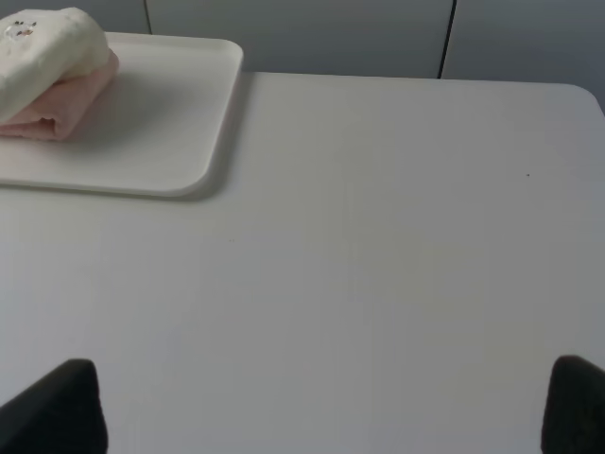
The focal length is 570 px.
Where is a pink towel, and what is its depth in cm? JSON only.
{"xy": [66, 104], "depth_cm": 52.0}
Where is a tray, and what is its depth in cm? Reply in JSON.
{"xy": [180, 123], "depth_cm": 57.6}
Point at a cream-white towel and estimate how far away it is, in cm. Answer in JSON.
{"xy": [43, 51], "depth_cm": 48.8}
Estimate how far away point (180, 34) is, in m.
0.703
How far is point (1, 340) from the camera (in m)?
0.406
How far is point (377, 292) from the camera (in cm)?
44.2
